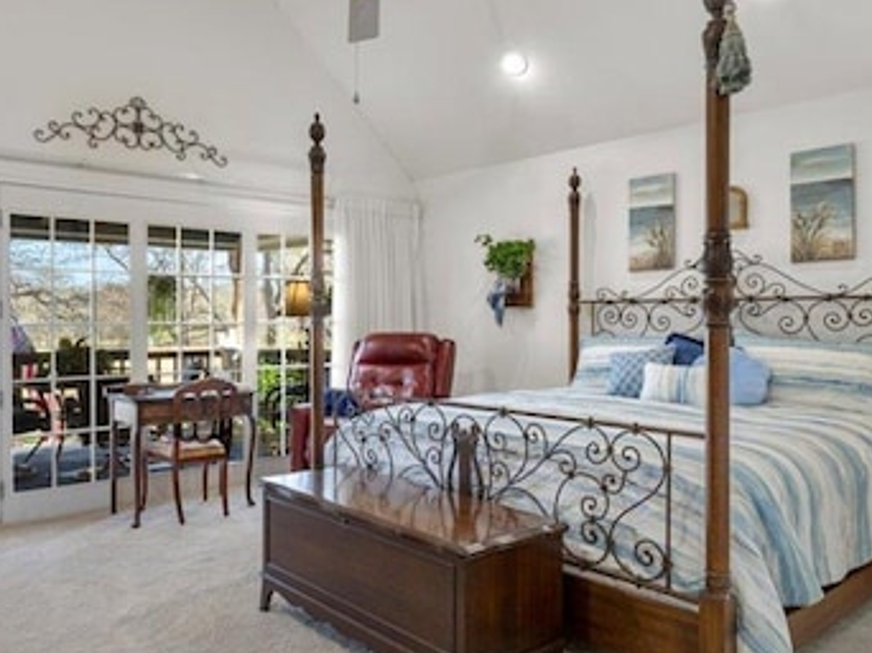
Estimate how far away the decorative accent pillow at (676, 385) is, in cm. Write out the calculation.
Edges: (642, 379), (706, 386)
Physical size ~ 33.1 cm
Size in pixels = sqrt((706 - 642)**2 + (386 - 379)**2) = 64 px
Focal length ~ 810 px
Distance from the camera = focal length * physical size / size in pixels = 810 * 33.1 / 64 = 418.9 cm
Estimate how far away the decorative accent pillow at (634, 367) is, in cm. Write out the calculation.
Edges: (608, 363), (673, 363)
Physical size ~ 36.2 cm
Size in pixels = 673 - 608 = 65 px
Distance from the camera = focal length * physical size / size in pixels = 810 * 36.2 / 65 = 451.1 cm
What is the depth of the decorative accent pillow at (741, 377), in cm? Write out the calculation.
Edges: (690, 377), (771, 377)
Physical size ~ 40.2 cm
Size in pixels = 771 - 690 = 81 px
Distance from the camera = focal length * physical size / size in pixels = 810 * 40.2 / 81 = 402.0 cm
